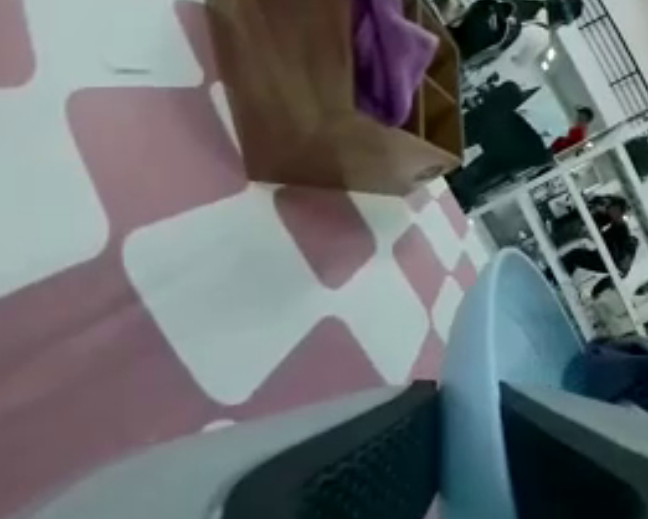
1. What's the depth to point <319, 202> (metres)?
0.248 m from the camera.
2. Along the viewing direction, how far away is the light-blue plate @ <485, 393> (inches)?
The camera is 3.8 in from the light-blue plate @ <485, 393>.
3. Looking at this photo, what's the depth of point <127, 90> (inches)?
Depth: 6.6 in.
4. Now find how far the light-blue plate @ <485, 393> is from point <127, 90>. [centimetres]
Around 19.0 cm, point to point.
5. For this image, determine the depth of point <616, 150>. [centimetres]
It's roughly 182.5 cm from the lens.
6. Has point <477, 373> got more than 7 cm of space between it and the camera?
yes
